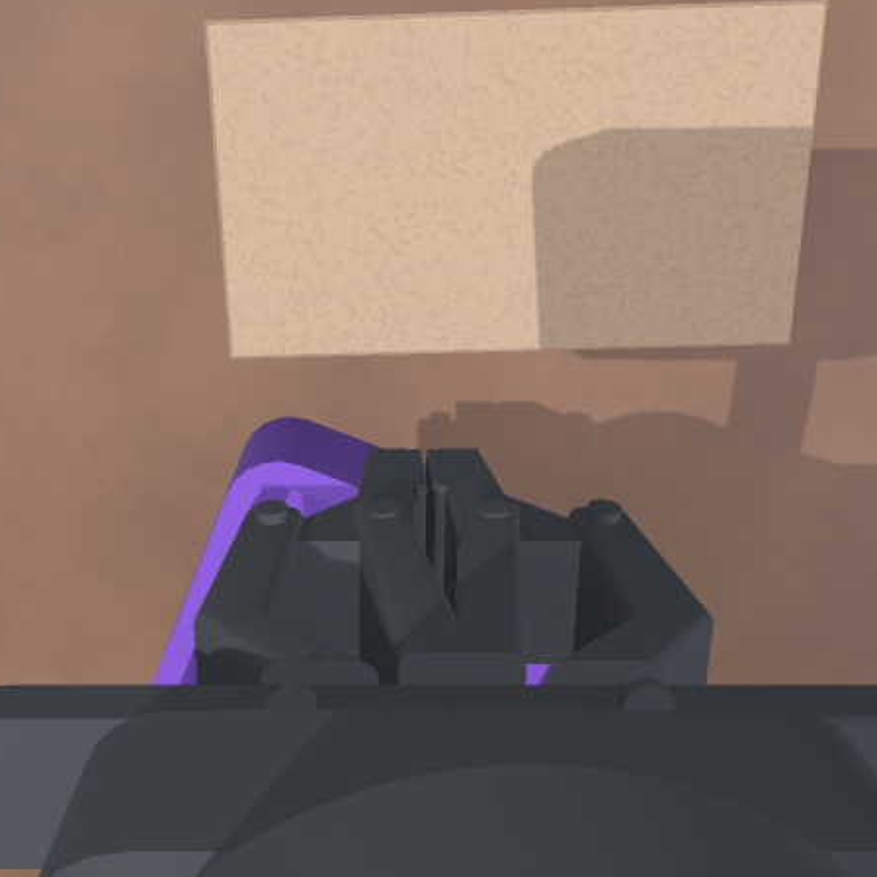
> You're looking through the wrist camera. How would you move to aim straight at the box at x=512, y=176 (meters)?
Approximately 0.02 m to the right and 0.05 m up.
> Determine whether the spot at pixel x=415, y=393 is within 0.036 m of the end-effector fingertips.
No
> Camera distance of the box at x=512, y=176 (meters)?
Its depth is about 0.16 m.
